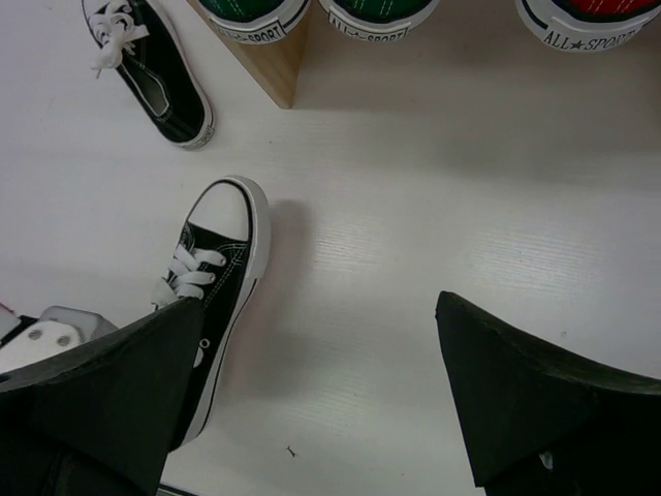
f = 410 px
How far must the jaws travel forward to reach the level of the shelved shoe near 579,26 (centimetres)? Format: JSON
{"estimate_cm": 9.9}
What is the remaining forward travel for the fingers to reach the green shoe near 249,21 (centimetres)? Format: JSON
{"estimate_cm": 14.2}
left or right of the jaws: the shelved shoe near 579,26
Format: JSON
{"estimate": "right"}
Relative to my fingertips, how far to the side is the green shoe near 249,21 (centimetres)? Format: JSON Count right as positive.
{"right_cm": -3.7}
